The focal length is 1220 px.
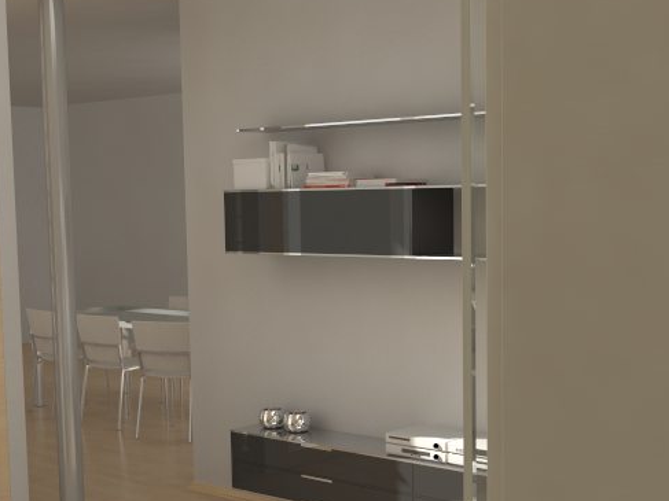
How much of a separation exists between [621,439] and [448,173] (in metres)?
5.15

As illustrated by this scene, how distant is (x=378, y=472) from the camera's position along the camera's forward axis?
5.44 m

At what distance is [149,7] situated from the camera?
699 centimetres

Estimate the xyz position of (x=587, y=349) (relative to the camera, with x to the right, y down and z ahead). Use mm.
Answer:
(76, 30, 363)

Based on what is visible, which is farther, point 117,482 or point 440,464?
point 117,482

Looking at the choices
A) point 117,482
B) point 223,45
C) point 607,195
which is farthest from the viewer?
point 117,482

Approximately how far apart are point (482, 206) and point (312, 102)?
5.69 meters

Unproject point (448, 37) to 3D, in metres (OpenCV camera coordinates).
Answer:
(0.50, -0.94, 5.45)

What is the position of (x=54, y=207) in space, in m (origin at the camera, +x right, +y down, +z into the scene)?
(-1.37, -0.21, 6.01)

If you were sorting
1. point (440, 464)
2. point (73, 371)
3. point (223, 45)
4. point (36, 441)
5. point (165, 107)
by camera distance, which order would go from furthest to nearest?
point (165, 107) > point (36, 441) > point (223, 45) > point (73, 371) > point (440, 464)

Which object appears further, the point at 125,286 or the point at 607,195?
the point at 125,286

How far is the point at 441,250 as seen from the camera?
541 centimetres

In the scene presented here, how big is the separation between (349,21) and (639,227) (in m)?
5.60

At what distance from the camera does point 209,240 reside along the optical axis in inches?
260

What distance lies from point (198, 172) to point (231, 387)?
118 cm

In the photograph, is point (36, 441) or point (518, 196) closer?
point (518, 196)

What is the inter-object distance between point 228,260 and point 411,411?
4.66ft

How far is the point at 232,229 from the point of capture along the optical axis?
603 cm

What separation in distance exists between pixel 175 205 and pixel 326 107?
6.92 m

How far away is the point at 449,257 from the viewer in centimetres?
511

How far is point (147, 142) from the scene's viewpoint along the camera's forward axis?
1295 cm

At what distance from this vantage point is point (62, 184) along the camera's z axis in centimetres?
601

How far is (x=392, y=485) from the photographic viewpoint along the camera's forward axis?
5.38 m
